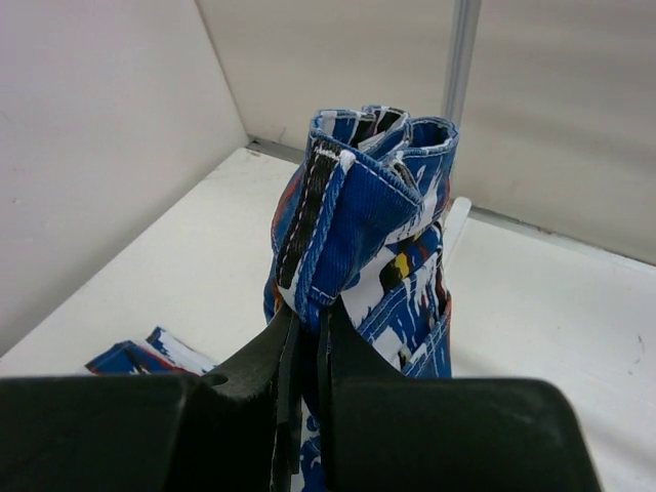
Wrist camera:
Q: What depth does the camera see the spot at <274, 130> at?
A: It's about 90.3 cm away.
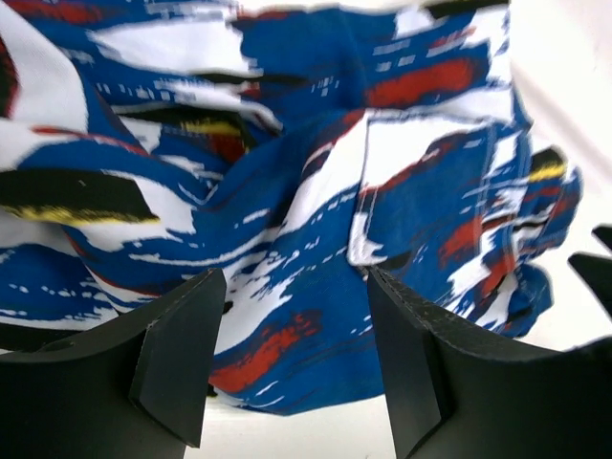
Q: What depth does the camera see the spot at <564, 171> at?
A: It's about 31.3 cm away.
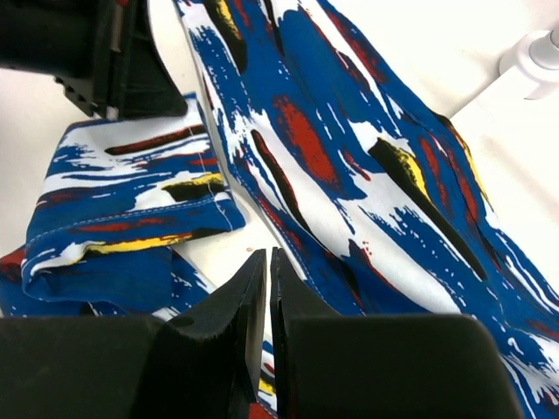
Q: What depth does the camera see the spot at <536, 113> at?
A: It's about 32.2 cm away.
